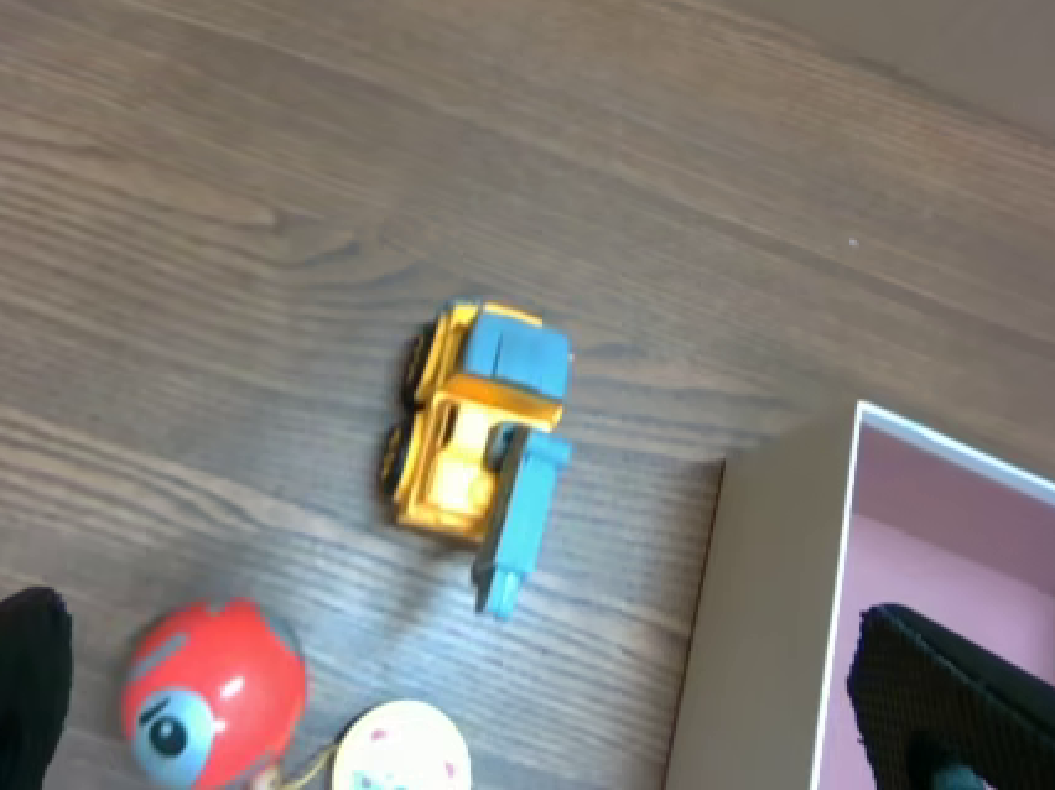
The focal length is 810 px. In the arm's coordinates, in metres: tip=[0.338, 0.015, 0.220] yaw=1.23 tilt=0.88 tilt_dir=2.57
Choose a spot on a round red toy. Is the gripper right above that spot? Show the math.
Round red toy: pixel (219, 679)
Going straight down, the gripper lands at: (310, 661)
Error right in the picture ~ -0.028 m
Error up in the picture ~ -0.006 m
Picture right, in the arm's axes = (cos(yaw), sin(yaw)) = (cos(1.23), sin(1.23)) = (0.334, 0.942)
Picture up, in the arm's axes = (-sin(yaw), cos(yaw)) = (-0.942, 0.334)
Move = error right * picture right + error up * picture up = -0.028 * (0.334, 0.942) + (-0.006) * (-0.942, 0.334) = (-0.004, -0.028) m
Goal = tip + move = (0.338, 0.015) + (-0.004, -0.028) = (0.334, -0.013) m
Length of the move = sqrt((-0.004)**2 + (-0.028)**2) = 0.028 m
Lined up (within 0.02 m)? 0.028 >= 0.02, so no
